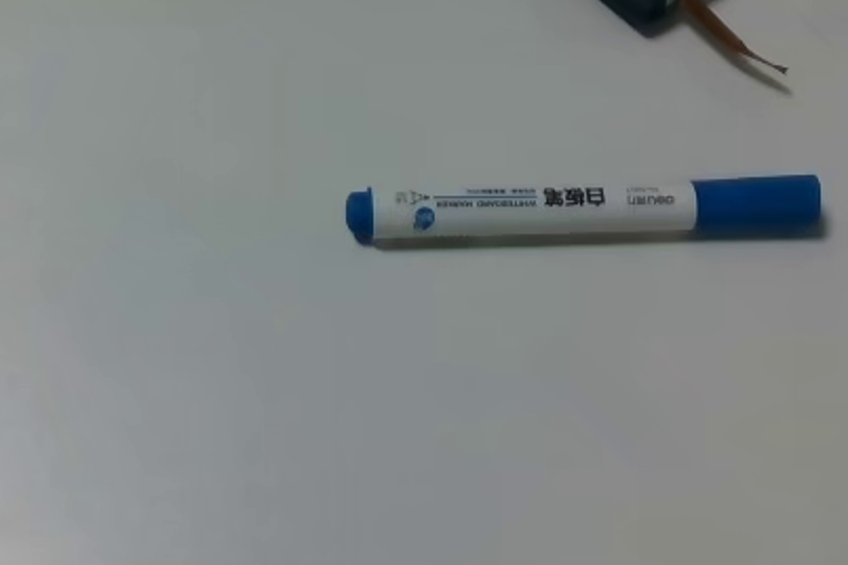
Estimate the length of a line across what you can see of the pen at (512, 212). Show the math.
Physical size ≈ 14.2 cm
Edges: (346, 218), (819, 203)
Size in the image = √((819 − 346)² + (218 − 203)²) = 473 px
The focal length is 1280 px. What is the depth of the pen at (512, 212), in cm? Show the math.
Depth = focal length × physical size ÷ size in the image = 1280 × 14.2 ÷ 473 = 38.4 cm
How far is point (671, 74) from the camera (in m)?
0.43
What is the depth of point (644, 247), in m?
0.39
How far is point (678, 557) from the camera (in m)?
0.34
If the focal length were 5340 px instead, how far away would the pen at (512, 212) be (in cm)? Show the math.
Depth = focal length × physical size ÷ size in the image = 5340 × 14.2 ÷ 473 = 160.3 cm
